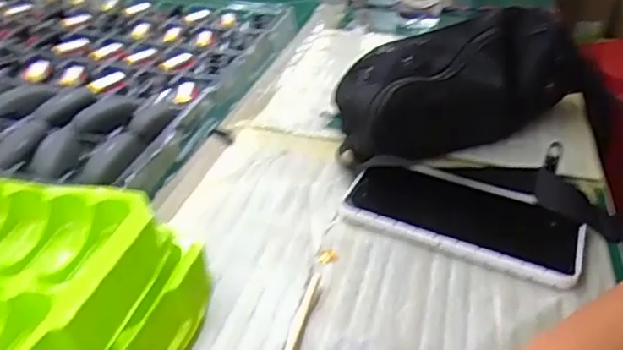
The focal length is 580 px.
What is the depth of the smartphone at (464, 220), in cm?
42.8
